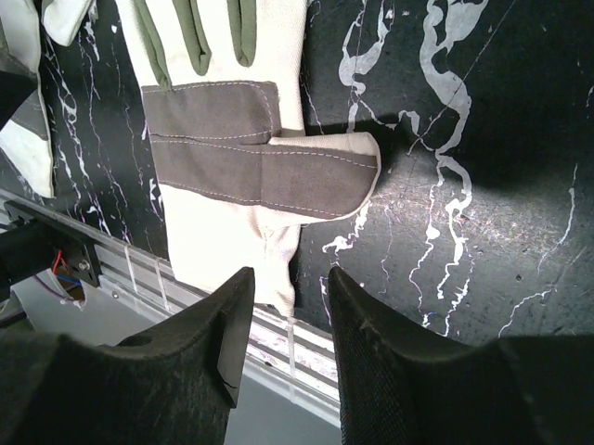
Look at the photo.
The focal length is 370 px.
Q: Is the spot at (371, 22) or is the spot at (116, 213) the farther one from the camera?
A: the spot at (116, 213)
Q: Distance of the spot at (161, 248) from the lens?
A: about 34.2 cm
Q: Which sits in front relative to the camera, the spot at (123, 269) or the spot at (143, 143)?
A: the spot at (143, 143)
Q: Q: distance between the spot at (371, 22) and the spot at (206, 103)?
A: about 11.1 cm
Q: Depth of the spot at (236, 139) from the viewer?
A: about 22.4 cm
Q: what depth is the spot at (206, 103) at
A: about 22.6 cm
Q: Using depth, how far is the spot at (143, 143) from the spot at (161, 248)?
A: about 10.2 cm
